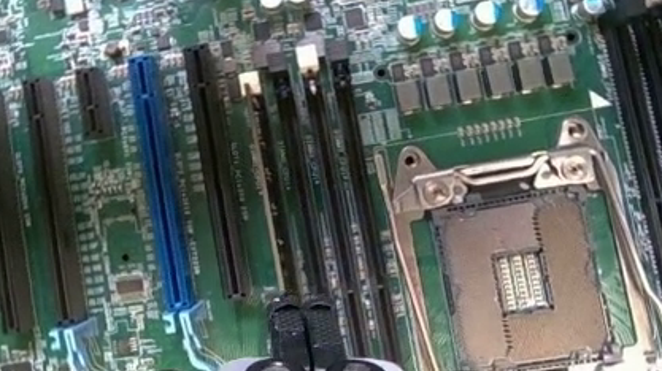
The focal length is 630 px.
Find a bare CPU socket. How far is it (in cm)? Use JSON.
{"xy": [524, 275], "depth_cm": 21.0}
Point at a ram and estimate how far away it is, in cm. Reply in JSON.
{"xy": [265, 179], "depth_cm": 22.0}
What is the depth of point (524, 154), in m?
0.211
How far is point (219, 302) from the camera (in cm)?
22.2
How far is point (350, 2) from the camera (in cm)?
22.5
